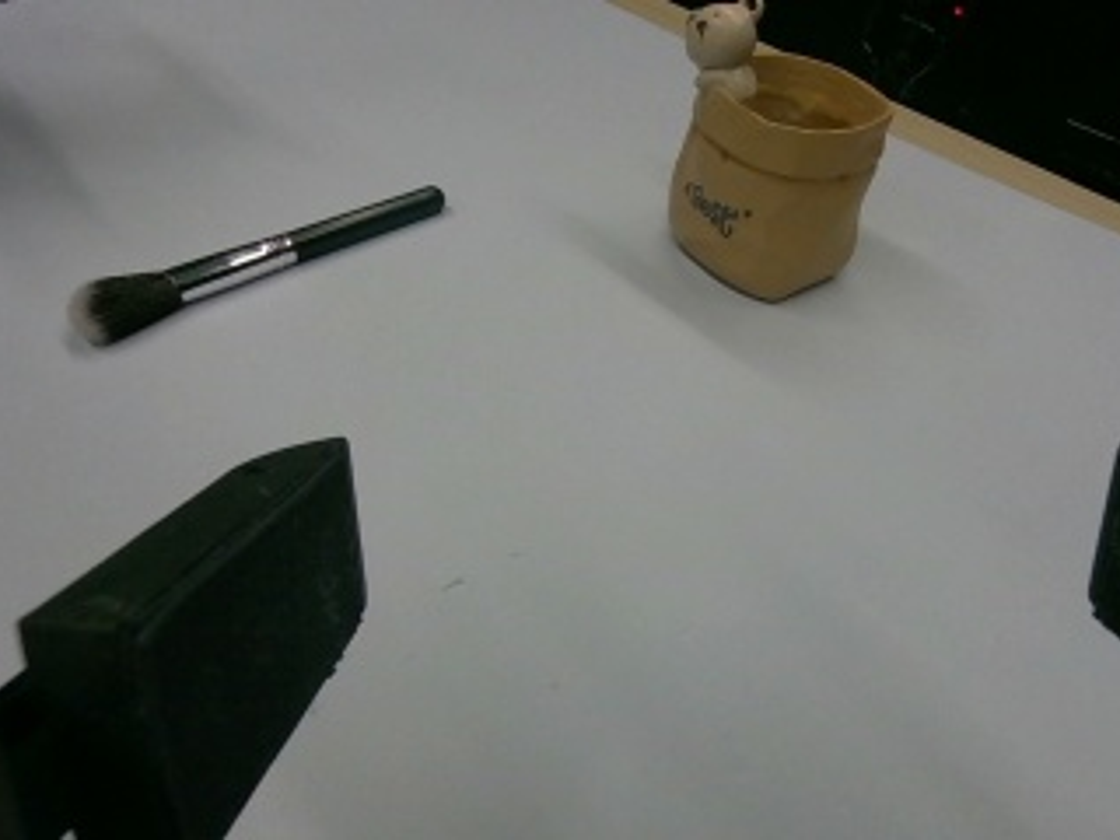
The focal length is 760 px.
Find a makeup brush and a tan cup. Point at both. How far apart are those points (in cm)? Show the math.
Makeup brush: pixel (117, 306), depth: about 26.3 cm
Tan cup: pixel (782, 148), depth: about 27.6 cm
Offset across the image: about 24.1 cm
Depth offset = 27.6 - 26.3 = 1.3 cm
Straight-line distance = sqrt(offset across the image^2 + depth offset^2) = sqrt(24.1^2 + 1.3^2) = 24.1 cm
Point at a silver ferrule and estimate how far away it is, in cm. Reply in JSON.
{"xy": [211, 274], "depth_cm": 28.7}
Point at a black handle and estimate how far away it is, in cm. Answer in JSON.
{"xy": [323, 236], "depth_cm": 31.2}
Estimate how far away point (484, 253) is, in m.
0.329
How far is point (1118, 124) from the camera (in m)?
1.823
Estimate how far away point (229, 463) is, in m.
0.233
